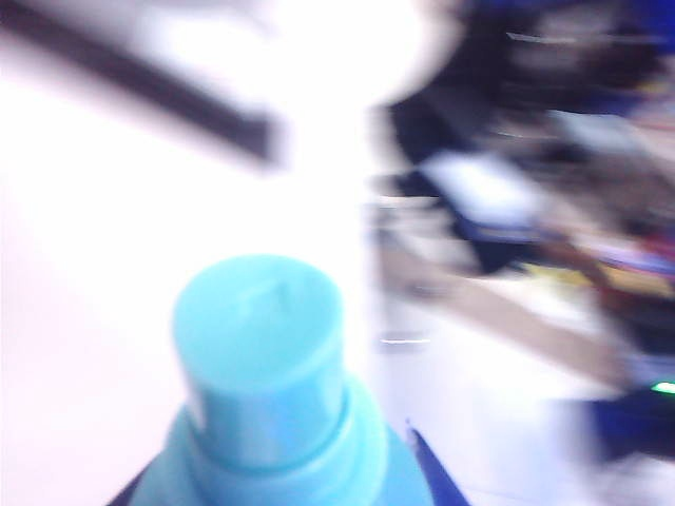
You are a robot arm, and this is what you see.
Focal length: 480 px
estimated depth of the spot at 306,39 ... 521 mm.
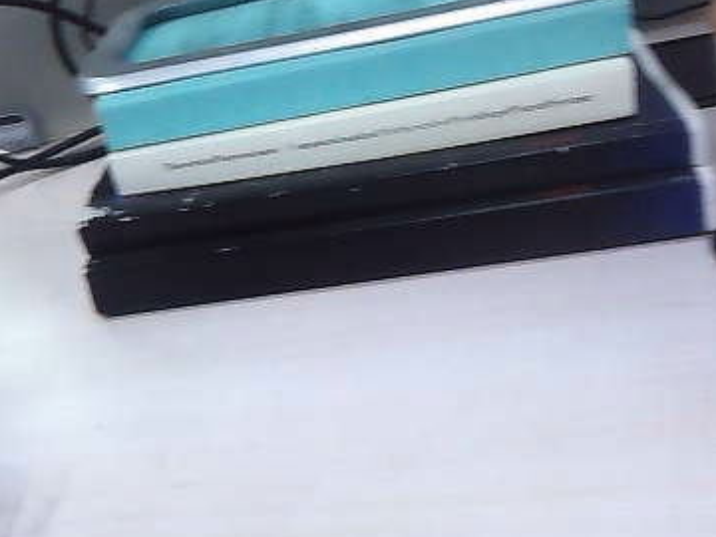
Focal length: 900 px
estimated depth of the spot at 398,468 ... 323 mm.
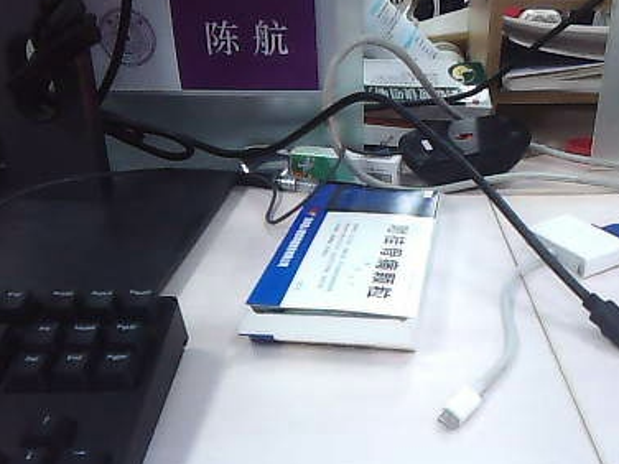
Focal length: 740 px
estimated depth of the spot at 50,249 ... 518 mm.
